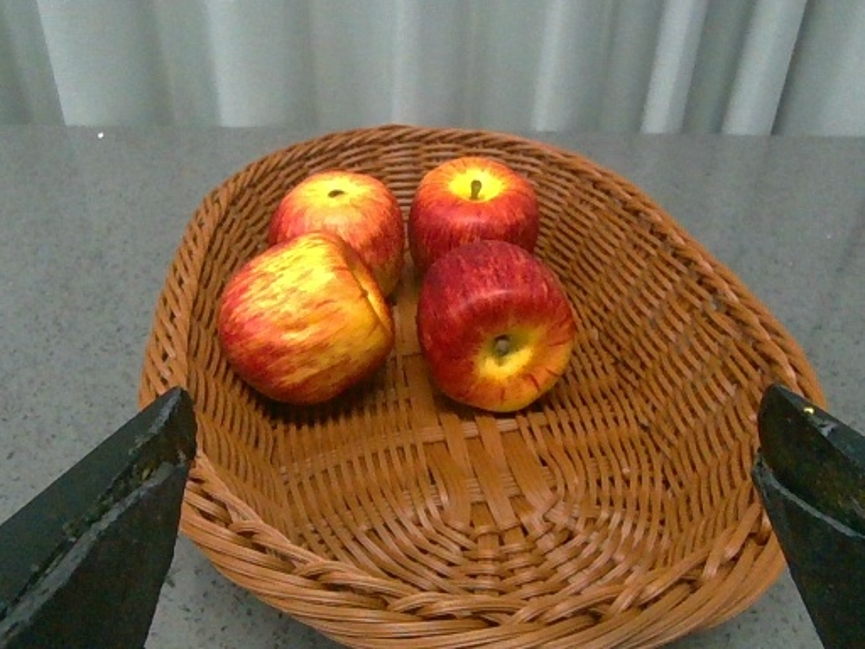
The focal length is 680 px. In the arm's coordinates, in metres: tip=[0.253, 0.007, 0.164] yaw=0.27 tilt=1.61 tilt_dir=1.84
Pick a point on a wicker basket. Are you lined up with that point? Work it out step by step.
Wicker basket: pixel (676, 480)
Where the gripper would land if lowered straight down: below the picture
Gap right in the picture ≈ 0.098 m
Gap up in the picture ≈ 0.106 m
Picture right, in the arm's axes = (cos(yaw), sin(yaw)) = (cos(0.27), sin(0.27)) = (0.964, 0.267)
Picture up, in the arm's axes = (-sin(yaw), cos(yaw)) = (-0.267, 0.964)
Move = gap right × picture right + gap up × picture up = 0.098 × (0.964, 0.267) + 0.106 × (-0.267, 0.964) = (0.066, 0.128) m
Target = tip + move = (0.253, 0.007) + (0.066, 0.128) = (0.319, 0.135) m
Distance to move = √(0.066² + 0.128²) = 0.144 m
Lined up (within 0.02 m)? 0.144 ≥ 0.02, so no
